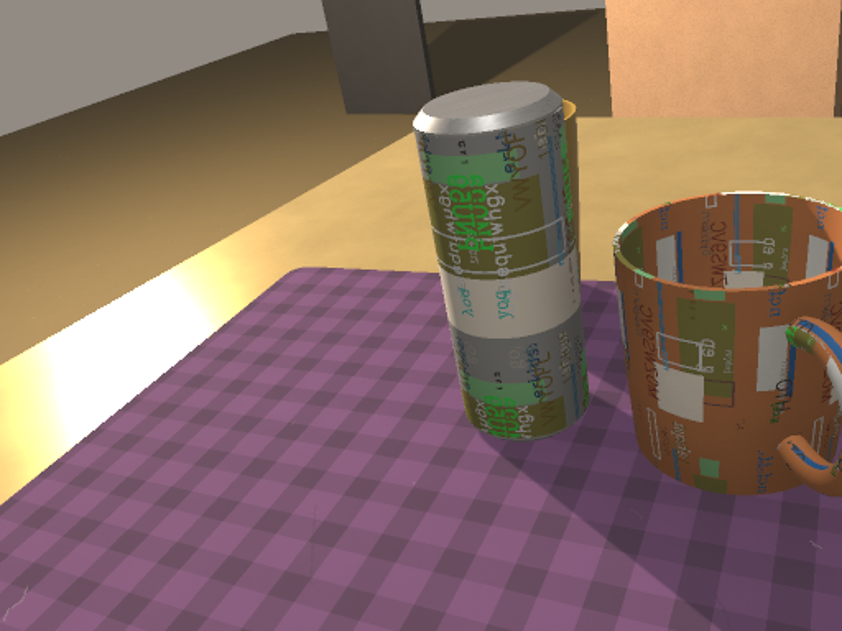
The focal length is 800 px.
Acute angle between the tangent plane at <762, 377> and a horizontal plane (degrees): 88
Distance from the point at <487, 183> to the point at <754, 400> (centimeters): 11.1
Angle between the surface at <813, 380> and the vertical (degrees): 3
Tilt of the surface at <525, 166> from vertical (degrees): 0
